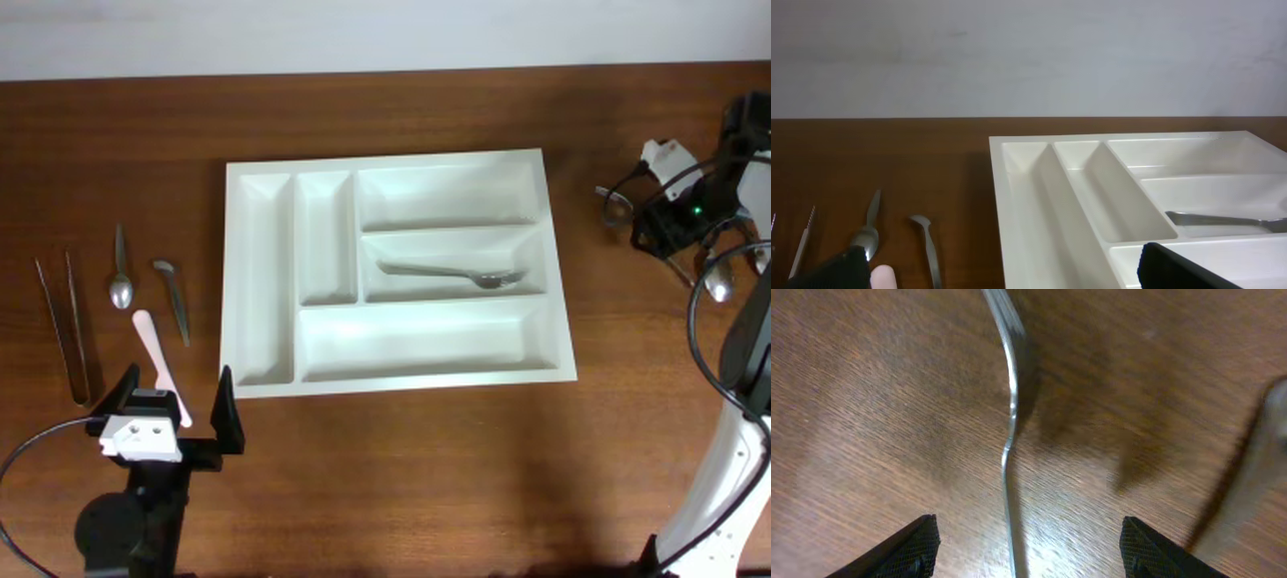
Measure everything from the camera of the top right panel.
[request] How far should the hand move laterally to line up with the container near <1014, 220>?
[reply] Right: 0.8 cm
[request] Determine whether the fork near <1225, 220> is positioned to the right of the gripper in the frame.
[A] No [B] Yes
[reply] [B] Yes
